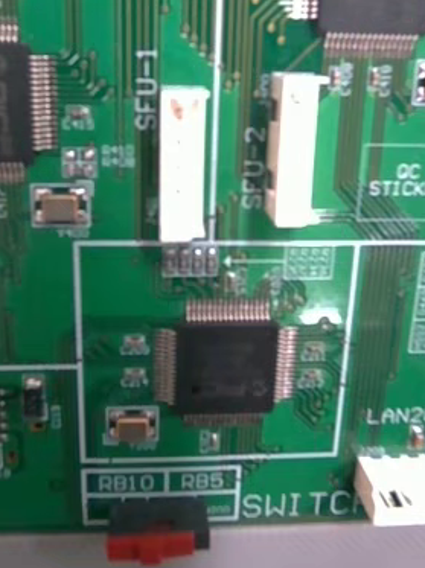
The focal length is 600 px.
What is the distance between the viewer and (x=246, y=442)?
0.211 feet

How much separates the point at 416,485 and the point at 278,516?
1.5cm

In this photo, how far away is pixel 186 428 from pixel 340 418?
16 millimetres

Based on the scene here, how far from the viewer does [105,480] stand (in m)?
0.064

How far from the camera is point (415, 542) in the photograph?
0.072m

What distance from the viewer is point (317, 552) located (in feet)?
0.233

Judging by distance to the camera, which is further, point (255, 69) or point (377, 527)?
point (377, 527)

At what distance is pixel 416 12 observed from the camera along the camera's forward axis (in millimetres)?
49

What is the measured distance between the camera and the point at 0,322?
5.6 cm

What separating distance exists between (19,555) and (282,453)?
0.031m

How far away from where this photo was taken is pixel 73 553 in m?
0.068

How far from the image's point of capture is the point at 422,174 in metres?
0.055

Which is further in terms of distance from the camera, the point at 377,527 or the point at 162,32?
the point at 377,527

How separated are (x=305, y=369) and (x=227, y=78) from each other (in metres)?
0.030

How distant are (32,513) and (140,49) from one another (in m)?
0.049

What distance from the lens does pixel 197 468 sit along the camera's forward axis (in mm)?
65

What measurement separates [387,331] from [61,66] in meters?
0.040

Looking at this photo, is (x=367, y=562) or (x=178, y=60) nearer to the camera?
(x=178, y=60)

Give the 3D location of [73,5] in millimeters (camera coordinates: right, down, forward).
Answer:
(-11, -23, 46)

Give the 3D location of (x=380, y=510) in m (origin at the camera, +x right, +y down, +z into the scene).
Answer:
(0.017, 0.022, 0.063)

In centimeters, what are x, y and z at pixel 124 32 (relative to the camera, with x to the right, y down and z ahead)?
(-0.7, -2.1, 4.7)
